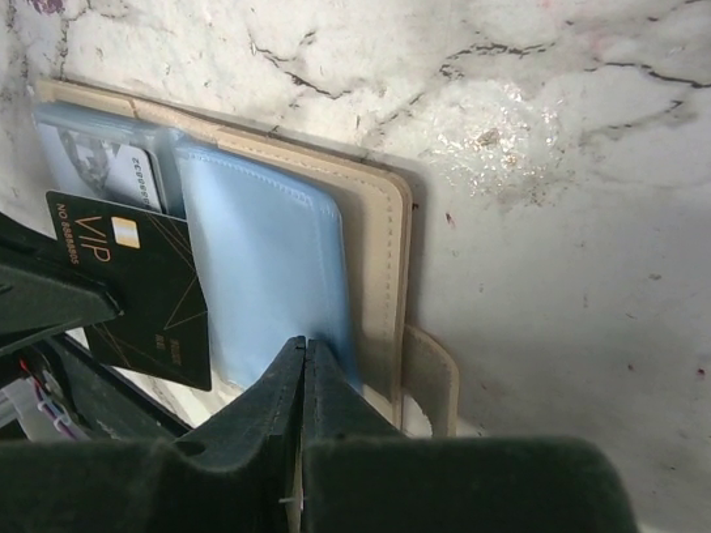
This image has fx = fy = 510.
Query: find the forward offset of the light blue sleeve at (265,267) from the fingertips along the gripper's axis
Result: 15 mm
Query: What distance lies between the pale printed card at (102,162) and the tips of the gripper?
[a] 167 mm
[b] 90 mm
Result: b
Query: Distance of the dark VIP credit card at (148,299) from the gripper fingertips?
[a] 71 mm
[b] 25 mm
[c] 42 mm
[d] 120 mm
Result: a
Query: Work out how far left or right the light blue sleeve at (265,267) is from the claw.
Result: 12 mm to the left
